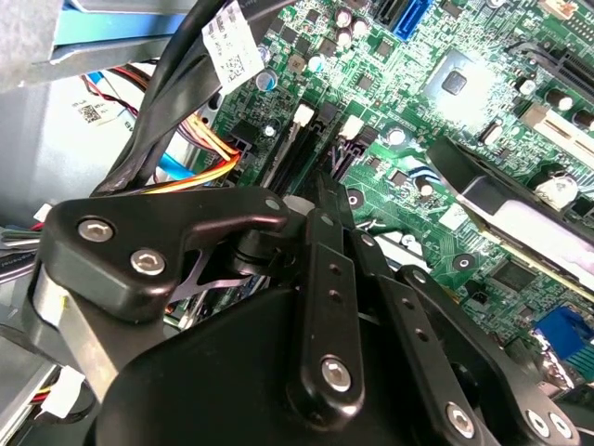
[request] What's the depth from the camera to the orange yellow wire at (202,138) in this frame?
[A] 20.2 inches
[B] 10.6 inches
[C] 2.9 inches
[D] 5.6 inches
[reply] D
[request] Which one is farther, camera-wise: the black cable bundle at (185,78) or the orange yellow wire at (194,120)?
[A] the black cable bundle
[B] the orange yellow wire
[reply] B
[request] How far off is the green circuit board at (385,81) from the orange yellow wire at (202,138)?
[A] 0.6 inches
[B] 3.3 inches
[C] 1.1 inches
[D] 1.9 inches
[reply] B
